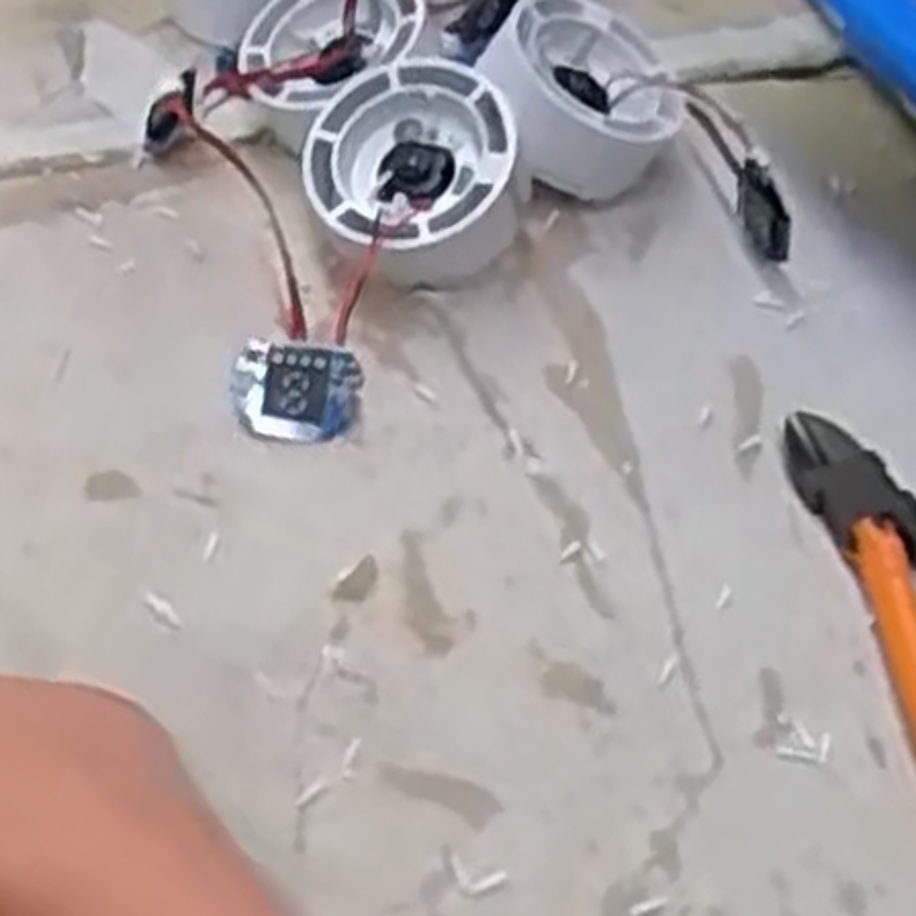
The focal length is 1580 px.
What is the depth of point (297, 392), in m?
0.361
